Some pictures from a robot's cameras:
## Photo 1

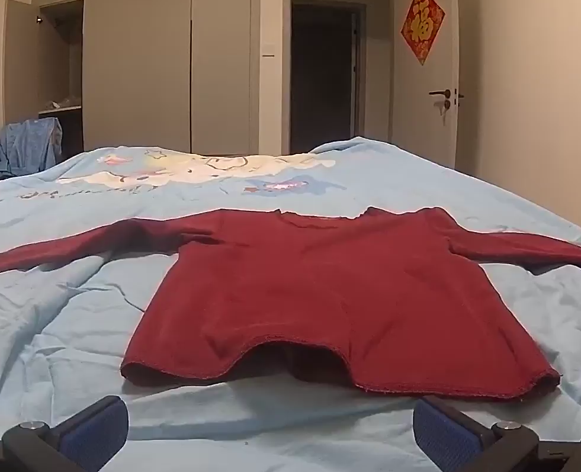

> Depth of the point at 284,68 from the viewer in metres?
3.01 m
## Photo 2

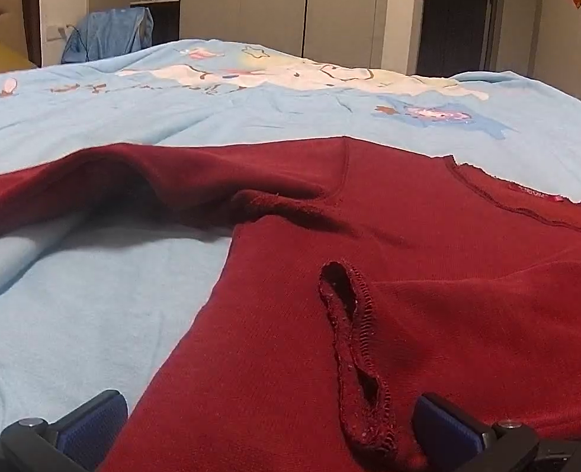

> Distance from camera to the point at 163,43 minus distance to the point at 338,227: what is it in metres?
2.47 m
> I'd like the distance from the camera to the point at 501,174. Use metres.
0.41 m
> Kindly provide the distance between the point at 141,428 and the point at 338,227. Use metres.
0.16 m
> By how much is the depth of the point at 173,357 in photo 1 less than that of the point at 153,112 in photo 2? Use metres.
0.22 m
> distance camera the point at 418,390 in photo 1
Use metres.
0.30 m
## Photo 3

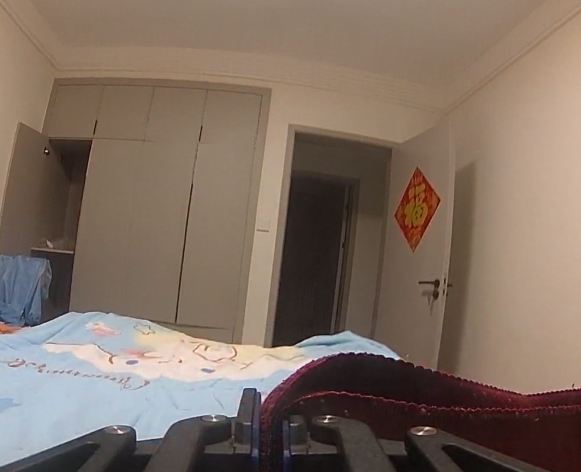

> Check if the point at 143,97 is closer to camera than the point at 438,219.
No
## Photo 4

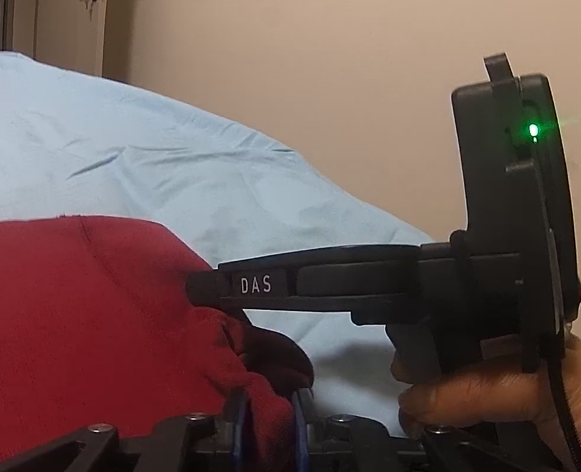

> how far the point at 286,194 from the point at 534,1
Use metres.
1.05 m
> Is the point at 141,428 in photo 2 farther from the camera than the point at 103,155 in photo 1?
No
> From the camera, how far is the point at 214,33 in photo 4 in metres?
1.85 m
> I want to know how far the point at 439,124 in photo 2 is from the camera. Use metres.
0.61 m
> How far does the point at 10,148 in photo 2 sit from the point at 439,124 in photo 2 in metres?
0.56 m
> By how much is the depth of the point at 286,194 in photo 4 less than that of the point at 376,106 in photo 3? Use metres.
2.94 m
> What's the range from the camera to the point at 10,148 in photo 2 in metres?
0.40 m
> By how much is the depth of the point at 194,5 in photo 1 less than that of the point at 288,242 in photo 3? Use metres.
1.96 m
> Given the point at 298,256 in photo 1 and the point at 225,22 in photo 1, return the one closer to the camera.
The point at 298,256 in photo 1
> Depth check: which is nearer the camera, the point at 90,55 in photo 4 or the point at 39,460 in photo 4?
The point at 39,460 in photo 4
